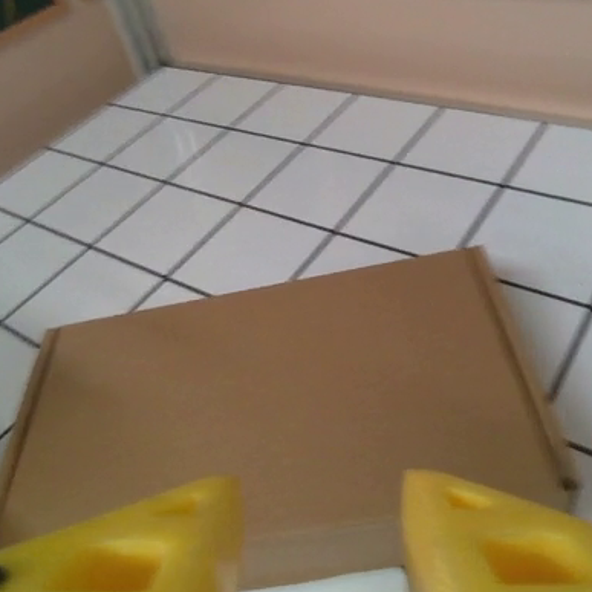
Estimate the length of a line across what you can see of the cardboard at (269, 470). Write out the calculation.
Actual size: about 16.5 cm
Opposite edges: (236, 294), (290, 581)
Size in the image = sqrt((290 - 236)^2 + (581 - 294)^2) = 292 px
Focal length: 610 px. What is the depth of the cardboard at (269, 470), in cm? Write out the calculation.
Distance = focal length * actual size / size in the image = 610 * 16.5 / 292 = 34.5 cm
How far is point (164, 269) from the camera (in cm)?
49.5
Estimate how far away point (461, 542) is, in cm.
6.8
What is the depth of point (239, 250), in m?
0.494
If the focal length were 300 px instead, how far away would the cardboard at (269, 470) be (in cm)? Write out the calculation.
Distance = focal length * actual size / size in the image = 300 * 16.5 / 292 = 17.0 cm
